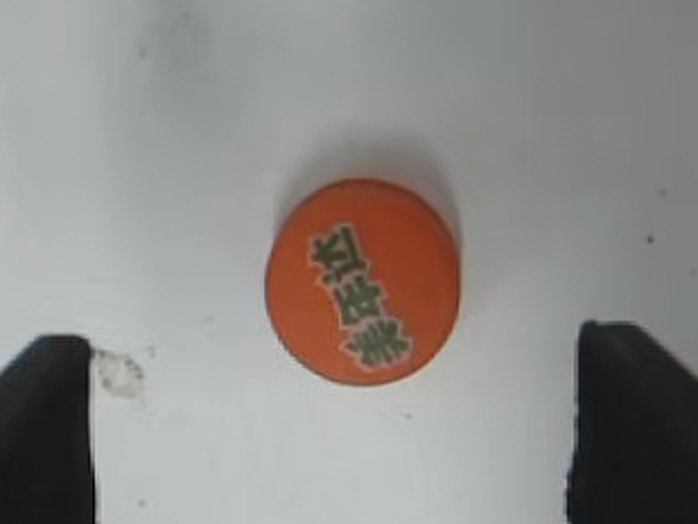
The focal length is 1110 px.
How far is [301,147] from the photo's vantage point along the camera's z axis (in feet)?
0.531

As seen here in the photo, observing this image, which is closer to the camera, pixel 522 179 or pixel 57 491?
pixel 57 491

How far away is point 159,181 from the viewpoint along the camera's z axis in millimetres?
165

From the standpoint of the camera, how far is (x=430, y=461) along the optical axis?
17.5 centimetres

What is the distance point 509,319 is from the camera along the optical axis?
0.167 m

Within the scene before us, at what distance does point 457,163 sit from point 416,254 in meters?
0.016

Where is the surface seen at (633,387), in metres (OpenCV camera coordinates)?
(0.026, 0.011, 0.103)

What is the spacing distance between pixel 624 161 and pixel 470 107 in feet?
0.076

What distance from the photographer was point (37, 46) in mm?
161

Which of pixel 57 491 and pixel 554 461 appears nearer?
pixel 57 491

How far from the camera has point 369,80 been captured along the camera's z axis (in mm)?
158

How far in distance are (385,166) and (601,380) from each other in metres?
0.063

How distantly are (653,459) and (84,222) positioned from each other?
0.331 ft

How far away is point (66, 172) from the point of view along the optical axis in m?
0.166

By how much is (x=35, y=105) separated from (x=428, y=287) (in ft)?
0.211

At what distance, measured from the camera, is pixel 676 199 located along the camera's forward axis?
15.9 centimetres

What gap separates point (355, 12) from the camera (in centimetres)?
15.5

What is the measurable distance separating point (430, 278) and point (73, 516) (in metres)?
0.062

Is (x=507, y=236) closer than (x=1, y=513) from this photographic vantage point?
No

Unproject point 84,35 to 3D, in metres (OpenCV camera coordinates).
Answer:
(-0.038, -0.033, 0.160)

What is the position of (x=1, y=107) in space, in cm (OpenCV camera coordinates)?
(-5.2, -2.3, 16.4)
